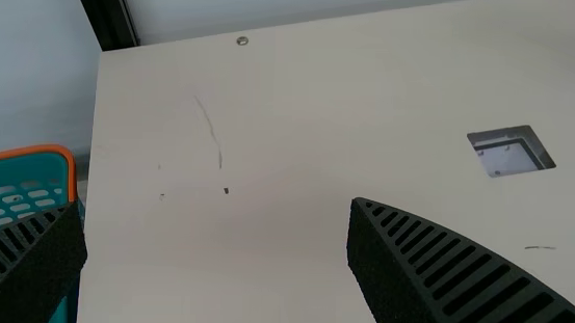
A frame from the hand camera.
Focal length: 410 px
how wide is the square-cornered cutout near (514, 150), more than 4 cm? Yes
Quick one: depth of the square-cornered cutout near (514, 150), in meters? 0.370
